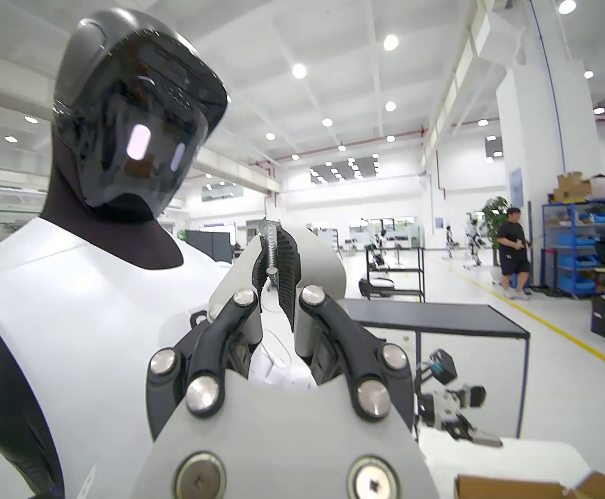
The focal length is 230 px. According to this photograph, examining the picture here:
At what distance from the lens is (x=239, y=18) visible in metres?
3.032

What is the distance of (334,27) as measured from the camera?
3.285 metres

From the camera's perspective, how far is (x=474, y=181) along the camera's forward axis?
5.889 metres

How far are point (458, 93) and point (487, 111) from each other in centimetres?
186.8

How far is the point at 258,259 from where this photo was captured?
0.359 feet

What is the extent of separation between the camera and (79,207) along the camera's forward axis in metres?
0.255

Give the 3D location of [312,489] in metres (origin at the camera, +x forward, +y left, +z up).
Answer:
(0.043, -0.005, -0.050)

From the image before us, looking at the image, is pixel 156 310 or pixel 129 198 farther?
pixel 129 198

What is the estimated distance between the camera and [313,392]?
60 mm

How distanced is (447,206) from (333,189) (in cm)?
331.3

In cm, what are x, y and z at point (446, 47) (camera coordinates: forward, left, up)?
(362.5, -276.7, 343.1)

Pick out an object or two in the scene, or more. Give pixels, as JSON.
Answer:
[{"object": "threaded bolt", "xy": [269, 247]}]

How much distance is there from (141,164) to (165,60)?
0.111 metres

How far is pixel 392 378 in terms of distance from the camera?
0.065 meters

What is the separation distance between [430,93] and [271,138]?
3.923 m

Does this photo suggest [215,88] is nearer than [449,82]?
Yes

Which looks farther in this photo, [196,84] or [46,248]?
[196,84]

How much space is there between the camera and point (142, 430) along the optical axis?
0.194 meters
